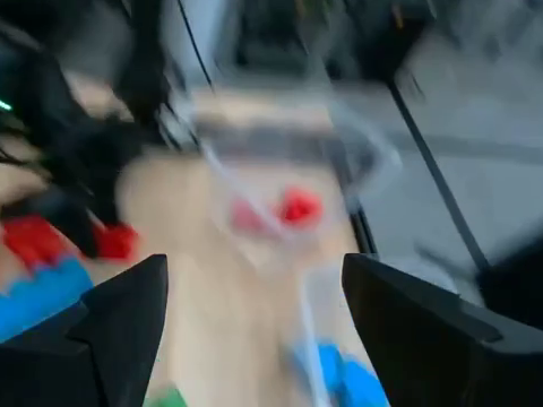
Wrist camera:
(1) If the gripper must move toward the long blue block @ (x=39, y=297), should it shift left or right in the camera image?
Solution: left
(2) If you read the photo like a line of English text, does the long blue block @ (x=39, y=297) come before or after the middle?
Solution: before
